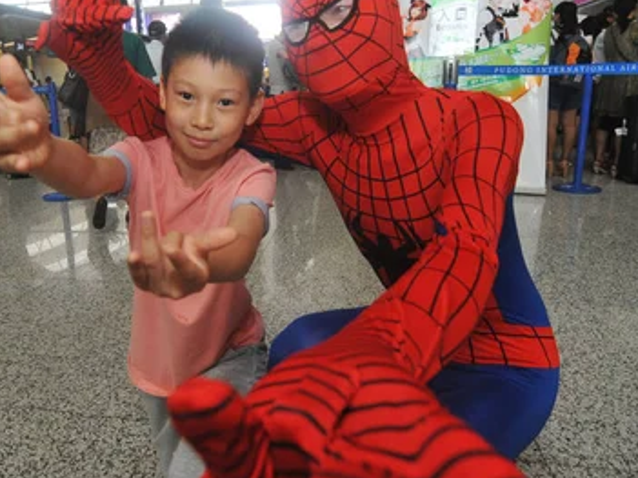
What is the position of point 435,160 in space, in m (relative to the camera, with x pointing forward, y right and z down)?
(1.04, 0.20, -0.14)

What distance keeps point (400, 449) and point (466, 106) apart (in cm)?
72

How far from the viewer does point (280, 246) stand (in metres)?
3.62

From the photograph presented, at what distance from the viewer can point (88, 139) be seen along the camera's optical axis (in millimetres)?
5189

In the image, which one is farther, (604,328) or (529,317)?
(604,328)

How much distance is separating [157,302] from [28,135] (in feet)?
1.81

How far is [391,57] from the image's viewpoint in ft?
3.37

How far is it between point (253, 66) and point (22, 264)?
110 inches

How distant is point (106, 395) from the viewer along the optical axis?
5.96ft

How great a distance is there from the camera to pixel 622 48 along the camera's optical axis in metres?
6.14

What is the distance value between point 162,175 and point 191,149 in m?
0.14

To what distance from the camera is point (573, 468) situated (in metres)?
1.61

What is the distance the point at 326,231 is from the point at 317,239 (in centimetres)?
21

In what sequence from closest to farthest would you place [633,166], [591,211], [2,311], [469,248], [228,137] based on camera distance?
1. [469,248]
2. [228,137]
3. [2,311]
4. [591,211]
5. [633,166]

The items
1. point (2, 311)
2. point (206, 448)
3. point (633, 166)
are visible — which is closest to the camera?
point (206, 448)

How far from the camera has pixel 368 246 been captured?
3.99ft

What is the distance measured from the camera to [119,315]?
2468 mm

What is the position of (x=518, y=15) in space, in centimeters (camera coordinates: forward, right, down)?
(503, 169, -194)

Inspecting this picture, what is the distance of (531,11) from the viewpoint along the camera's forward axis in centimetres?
500

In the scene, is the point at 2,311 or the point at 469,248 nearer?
the point at 469,248

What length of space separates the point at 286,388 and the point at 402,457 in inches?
4.9

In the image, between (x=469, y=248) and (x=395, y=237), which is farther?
(x=395, y=237)

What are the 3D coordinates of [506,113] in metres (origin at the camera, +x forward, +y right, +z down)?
(1.05, 0.33, -0.23)
